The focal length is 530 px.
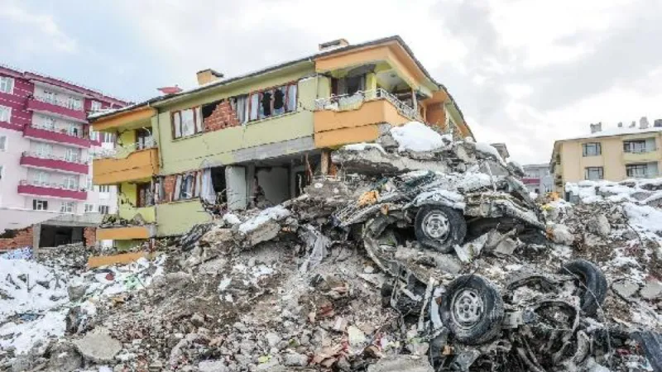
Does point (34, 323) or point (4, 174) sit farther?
point (4, 174)

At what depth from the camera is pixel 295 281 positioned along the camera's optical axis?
9.88 m

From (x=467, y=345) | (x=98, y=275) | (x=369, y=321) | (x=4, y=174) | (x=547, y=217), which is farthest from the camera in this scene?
(x=4, y=174)

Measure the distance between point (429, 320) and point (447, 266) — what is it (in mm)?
1567

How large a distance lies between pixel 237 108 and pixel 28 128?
31.0 m

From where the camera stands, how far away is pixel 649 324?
8023 mm

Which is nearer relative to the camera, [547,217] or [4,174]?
[547,217]

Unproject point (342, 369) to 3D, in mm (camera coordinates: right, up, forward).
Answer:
(161, -2469, 7051)

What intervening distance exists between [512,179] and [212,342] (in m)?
6.39

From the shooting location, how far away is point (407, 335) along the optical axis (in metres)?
7.70

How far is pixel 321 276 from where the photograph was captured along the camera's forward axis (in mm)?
9531

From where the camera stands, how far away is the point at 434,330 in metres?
7.36

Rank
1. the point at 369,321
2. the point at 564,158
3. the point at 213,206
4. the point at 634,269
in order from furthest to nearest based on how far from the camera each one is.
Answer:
the point at 564,158, the point at 213,206, the point at 634,269, the point at 369,321

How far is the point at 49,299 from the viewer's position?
16266mm

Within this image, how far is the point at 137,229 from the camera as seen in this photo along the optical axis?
71.8ft

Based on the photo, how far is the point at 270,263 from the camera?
11.0m

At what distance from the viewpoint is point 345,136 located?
16.2 m

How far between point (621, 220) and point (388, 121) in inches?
261

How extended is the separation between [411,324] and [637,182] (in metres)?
12.6

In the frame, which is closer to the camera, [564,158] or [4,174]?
[4,174]

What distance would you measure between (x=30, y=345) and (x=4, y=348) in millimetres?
612

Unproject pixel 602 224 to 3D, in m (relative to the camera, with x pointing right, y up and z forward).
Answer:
(5.96, -0.85, 11.57)

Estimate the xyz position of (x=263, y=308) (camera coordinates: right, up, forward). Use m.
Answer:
(-1.17, -2.13, 9.10)
